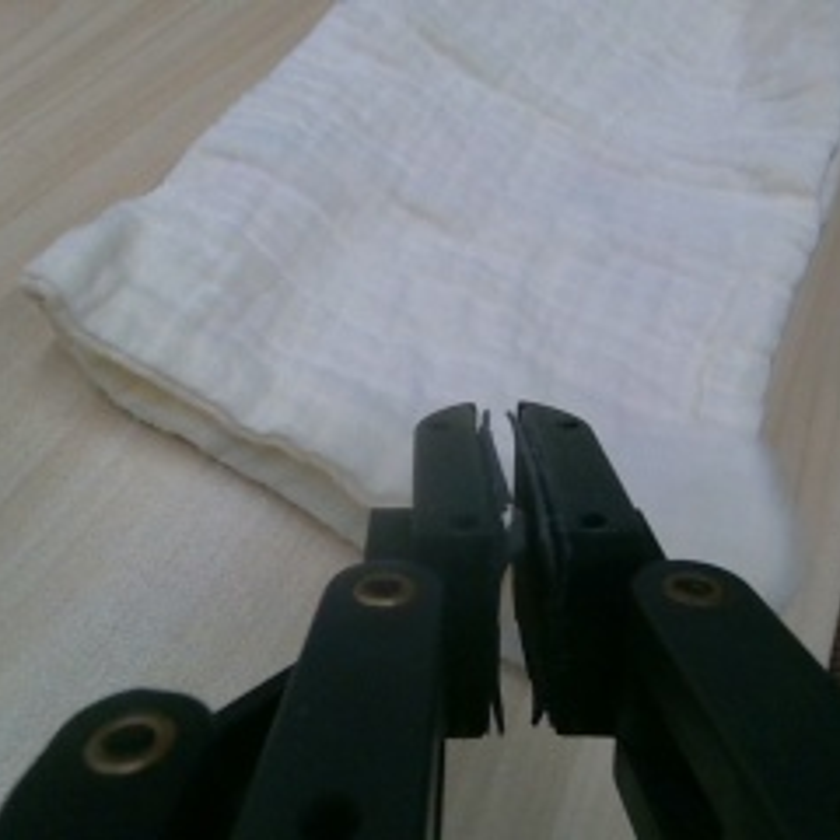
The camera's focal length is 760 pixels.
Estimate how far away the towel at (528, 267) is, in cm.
18.3
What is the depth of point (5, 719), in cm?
11.6
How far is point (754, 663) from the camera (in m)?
0.06
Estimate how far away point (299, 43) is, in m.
0.21
